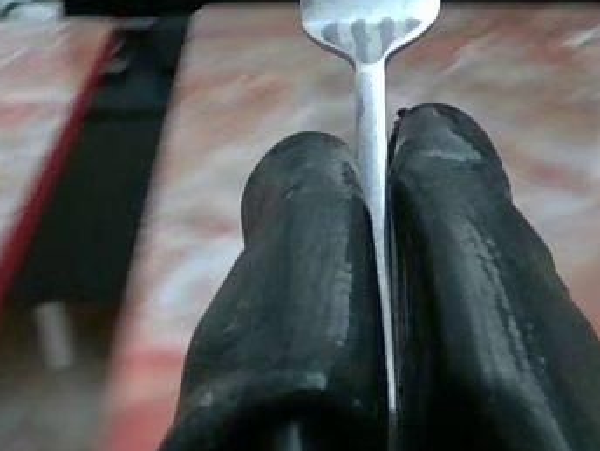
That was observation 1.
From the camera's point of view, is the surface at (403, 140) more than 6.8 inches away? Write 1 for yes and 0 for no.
0
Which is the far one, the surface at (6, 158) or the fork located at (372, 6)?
surface at (6, 158)
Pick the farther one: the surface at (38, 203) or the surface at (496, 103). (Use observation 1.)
surface at (496, 103)
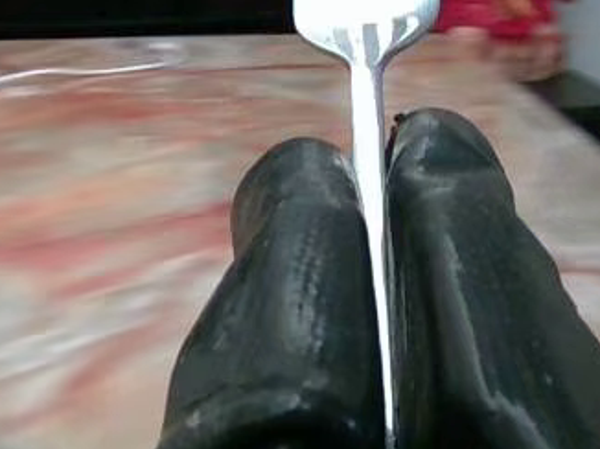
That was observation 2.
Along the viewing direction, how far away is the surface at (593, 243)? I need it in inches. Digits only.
16.5
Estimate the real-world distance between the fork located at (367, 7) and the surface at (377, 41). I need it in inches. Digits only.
0.2
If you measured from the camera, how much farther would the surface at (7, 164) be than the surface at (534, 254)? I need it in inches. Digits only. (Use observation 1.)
15.7
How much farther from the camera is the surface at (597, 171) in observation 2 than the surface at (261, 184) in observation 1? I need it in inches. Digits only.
16.7
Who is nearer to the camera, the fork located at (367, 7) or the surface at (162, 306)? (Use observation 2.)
fork located at (367, 7)
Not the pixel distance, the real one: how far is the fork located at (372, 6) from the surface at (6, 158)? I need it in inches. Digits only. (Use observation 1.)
16.5
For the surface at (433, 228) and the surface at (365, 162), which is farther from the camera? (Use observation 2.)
surface at (365, 162)
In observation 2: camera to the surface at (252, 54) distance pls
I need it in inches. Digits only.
31.8
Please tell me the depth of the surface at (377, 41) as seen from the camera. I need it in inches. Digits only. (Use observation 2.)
4.4
